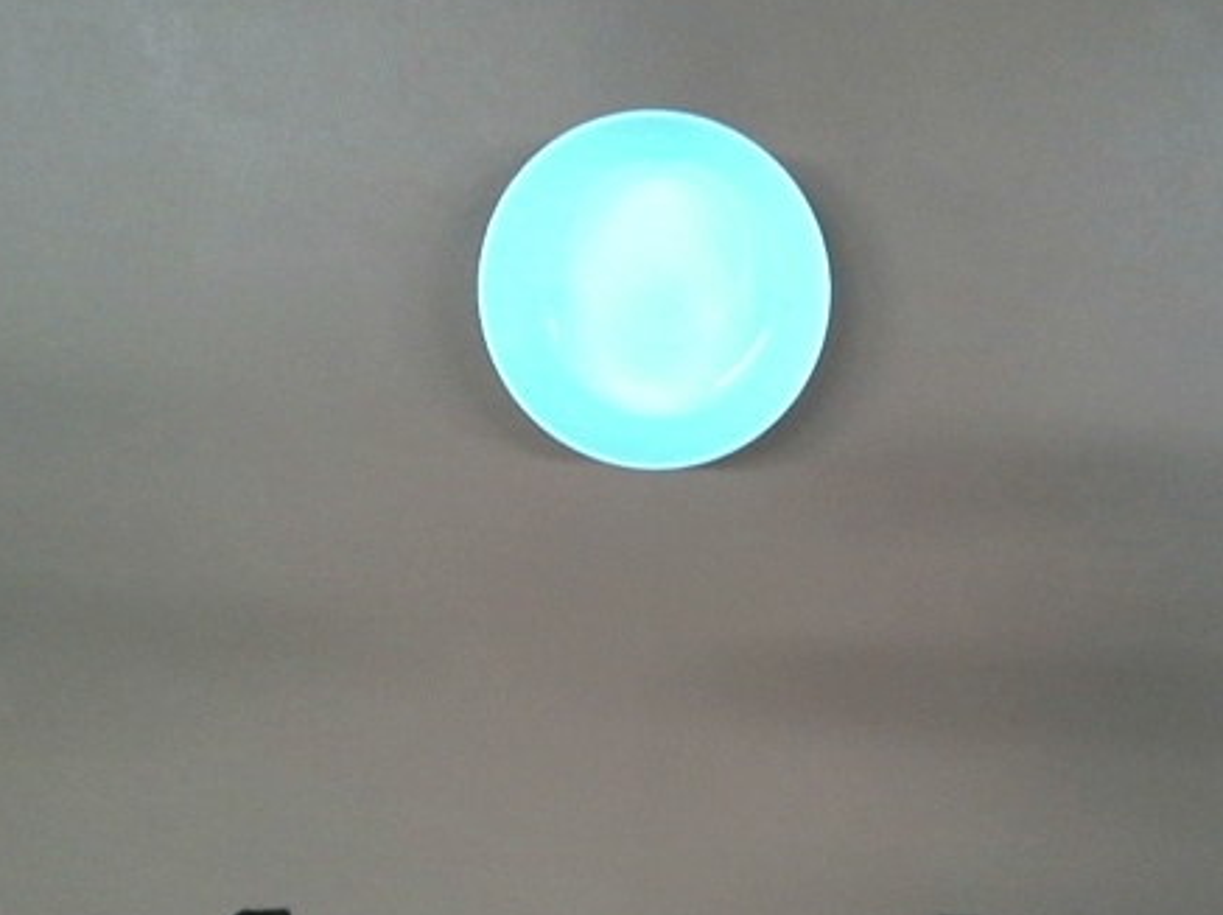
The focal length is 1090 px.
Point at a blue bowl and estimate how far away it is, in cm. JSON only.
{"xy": [653, 270], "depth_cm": 39.3}
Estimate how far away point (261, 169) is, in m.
0.399
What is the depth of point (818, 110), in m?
0.390
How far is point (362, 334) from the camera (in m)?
0.415
